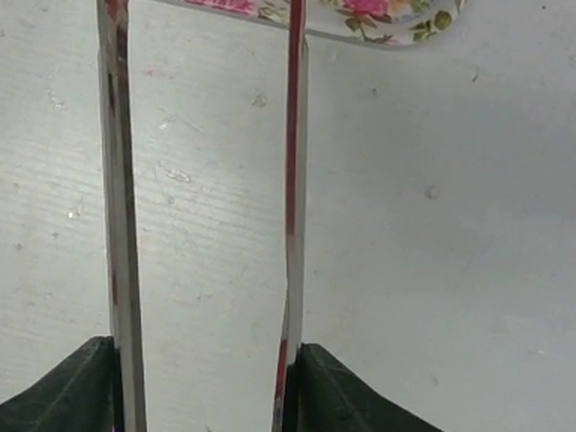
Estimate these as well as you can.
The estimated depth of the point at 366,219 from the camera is 10.8 inches.
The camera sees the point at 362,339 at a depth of 11.4 inches.
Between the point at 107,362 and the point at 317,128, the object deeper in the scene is the point at 317,128.
